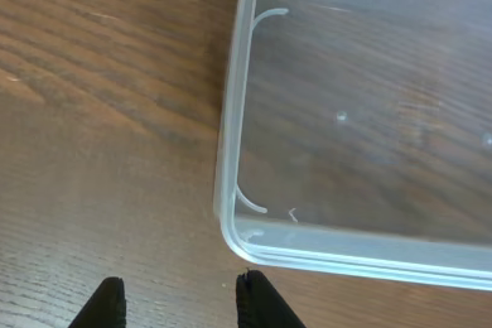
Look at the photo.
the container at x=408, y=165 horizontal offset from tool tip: right by 15.4 cm
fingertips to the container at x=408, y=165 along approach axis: 19.4 cm
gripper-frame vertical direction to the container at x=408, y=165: down
